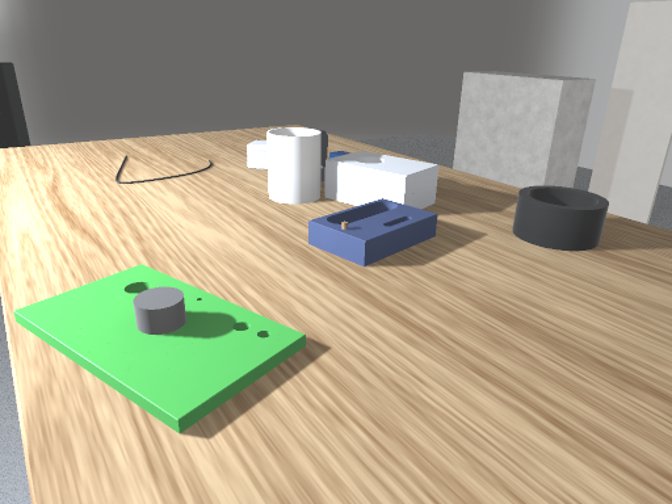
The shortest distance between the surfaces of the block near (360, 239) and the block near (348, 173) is 23 millimeters.
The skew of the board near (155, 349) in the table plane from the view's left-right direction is 36°.
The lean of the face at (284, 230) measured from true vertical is 90°.
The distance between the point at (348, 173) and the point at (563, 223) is 280 millimeters.
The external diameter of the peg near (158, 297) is 36 millimeters.
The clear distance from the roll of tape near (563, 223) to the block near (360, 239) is 98 millimeters.
